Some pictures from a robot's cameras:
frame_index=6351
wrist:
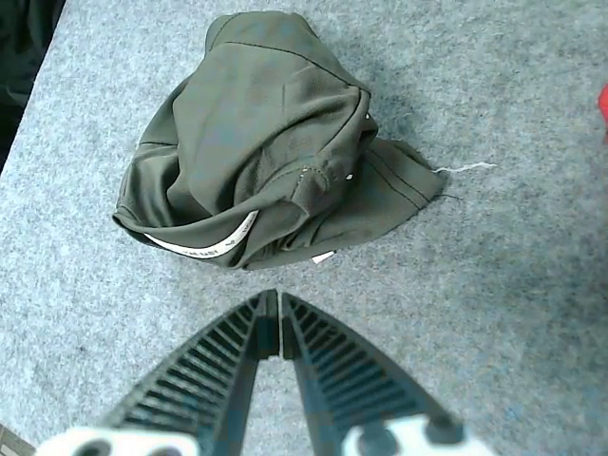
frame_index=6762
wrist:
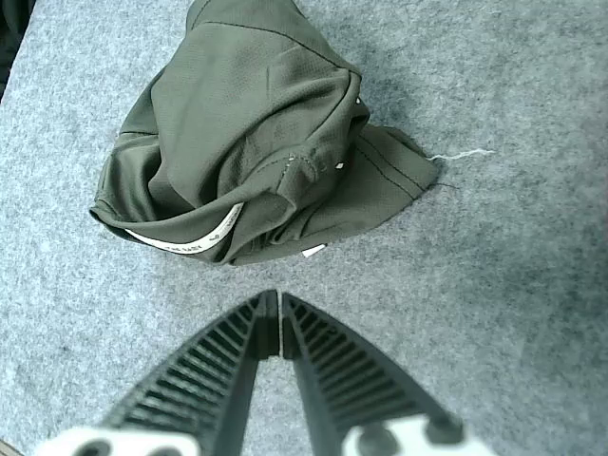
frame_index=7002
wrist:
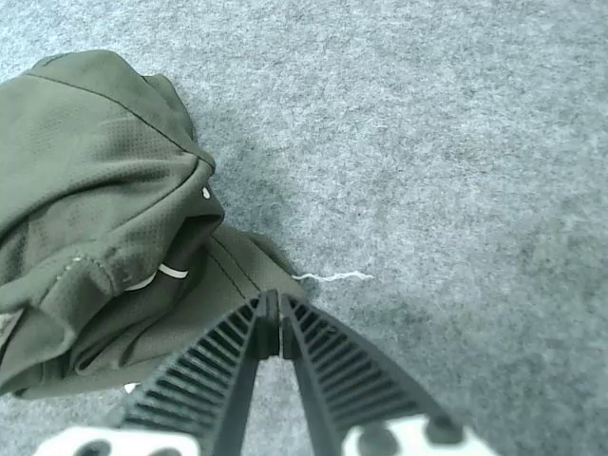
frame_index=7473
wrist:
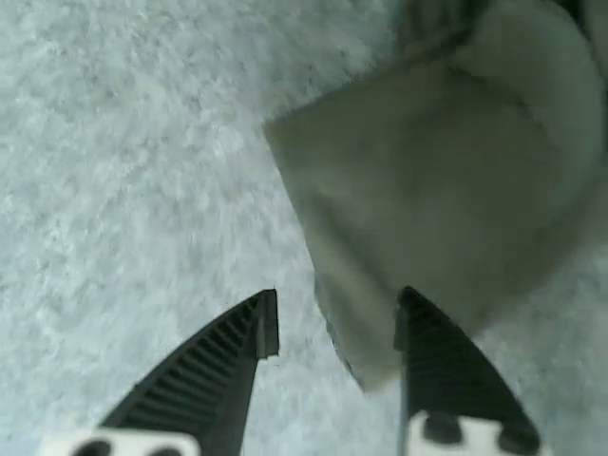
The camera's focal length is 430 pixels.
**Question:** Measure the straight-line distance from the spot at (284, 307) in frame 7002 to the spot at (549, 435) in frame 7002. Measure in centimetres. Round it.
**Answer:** Close to 10 centimetres.

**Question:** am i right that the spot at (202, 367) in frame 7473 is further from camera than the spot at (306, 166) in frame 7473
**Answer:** No.

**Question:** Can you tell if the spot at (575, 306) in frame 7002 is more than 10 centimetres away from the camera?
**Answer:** Yes.

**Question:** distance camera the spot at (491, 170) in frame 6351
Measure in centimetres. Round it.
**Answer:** It's roughly 23 centimetres from the lens.

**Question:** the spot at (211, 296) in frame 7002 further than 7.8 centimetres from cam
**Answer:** Yes.

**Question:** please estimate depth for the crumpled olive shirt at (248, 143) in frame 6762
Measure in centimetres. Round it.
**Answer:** I'd estimate 18 centimetres.

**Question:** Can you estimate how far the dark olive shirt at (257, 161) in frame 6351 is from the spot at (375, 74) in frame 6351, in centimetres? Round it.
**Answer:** Close to 11 centimetres.

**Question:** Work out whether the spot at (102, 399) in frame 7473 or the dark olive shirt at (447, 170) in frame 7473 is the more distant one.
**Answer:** It's the spot at (102, 399) in frame 7473.

